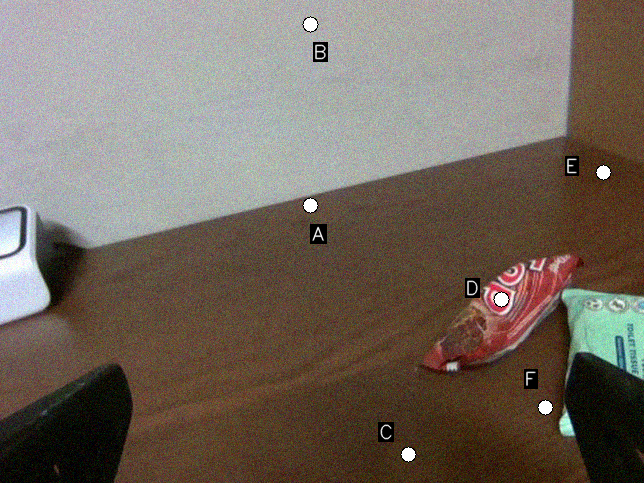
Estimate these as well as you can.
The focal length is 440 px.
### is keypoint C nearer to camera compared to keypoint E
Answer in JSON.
{"estimate": true}

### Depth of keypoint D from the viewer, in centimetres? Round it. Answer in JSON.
{"estimate_cm": 35}

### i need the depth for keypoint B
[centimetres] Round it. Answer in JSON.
{"estimate_cm": 53}

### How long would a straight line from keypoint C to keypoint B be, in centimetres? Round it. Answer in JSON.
{"estimate_cm": 48}

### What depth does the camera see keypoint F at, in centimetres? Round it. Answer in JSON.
{"estimate_cm": 28}

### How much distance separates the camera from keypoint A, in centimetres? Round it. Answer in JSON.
{"estimate_cm": 61}

